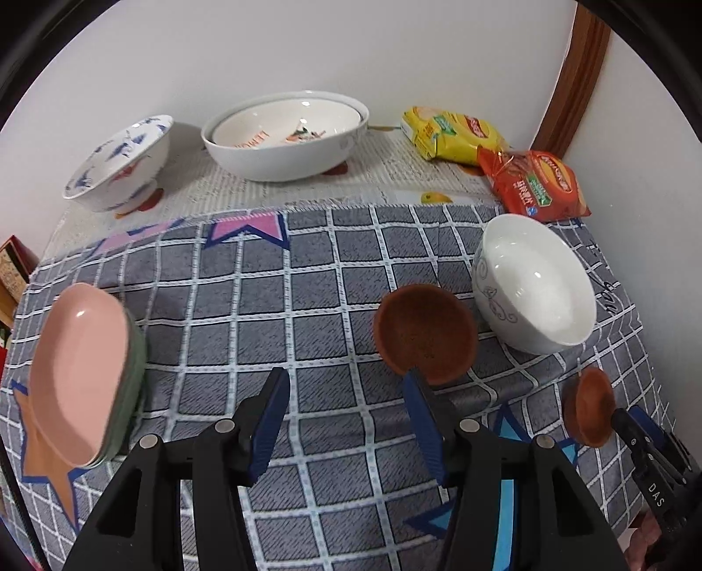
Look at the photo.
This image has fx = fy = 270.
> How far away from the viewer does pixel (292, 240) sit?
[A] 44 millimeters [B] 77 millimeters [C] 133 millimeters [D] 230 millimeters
D
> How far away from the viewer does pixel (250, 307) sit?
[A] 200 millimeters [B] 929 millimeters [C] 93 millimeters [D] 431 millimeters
A
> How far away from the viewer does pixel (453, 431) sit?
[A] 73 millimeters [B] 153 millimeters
A
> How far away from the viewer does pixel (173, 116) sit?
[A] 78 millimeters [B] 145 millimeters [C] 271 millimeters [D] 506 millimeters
C
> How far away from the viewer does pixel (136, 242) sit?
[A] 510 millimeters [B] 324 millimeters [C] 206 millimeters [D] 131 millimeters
C
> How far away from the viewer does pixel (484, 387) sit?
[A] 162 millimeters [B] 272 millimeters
A
